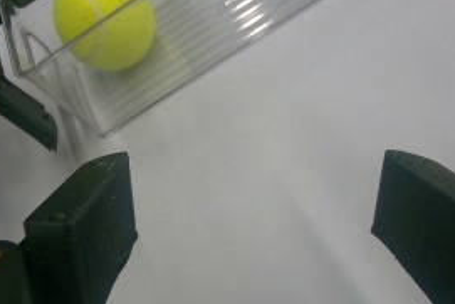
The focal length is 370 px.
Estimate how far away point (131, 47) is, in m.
0.25
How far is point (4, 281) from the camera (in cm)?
6.3
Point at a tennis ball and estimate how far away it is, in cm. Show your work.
Pixel: (115, 44)
Opposite edges: (56, 26), (153, 26)
Size in the image = 153 - 56 = 97 px
Actual size ≈ 6.2 cm
Depth = focal length · actual size / size in the image = 370 · 6.2 / 97 = 23.6 cm
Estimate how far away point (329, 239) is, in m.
0.18
